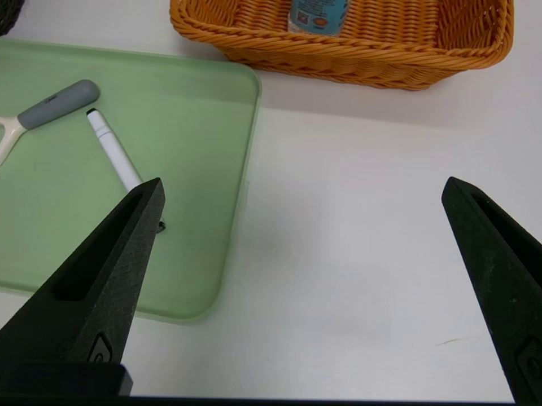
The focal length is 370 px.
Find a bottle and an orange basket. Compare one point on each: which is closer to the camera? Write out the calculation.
Bottle: at (316, 17), depth ≈ 35.3 cm
Orange basket: at (374, 60), depth ≈ 31.1 cm
Comparison: 31.1 < 35.3
Answer: orange basket
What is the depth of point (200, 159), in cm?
37.2
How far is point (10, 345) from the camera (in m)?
0.062
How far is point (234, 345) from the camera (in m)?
0.316
